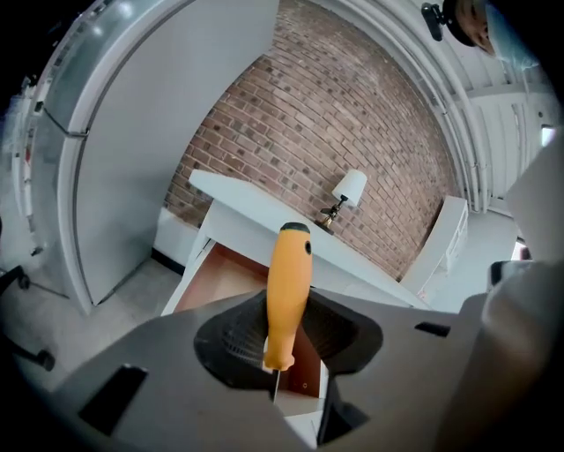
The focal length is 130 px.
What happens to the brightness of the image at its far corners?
They fade to black
Find the depth of the point at (279, 157).
26.8 inches
Checking: how far is the screwdriver at (288, 287) from my camera right now?
3.0 inches
What depth does the camera see the point at (219, 148) at?
24.3 inches
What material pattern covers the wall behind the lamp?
Brick
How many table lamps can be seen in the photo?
There is one table lamp.
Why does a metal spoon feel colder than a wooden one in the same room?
Metal conducts heat away from your hand faster than wood does.
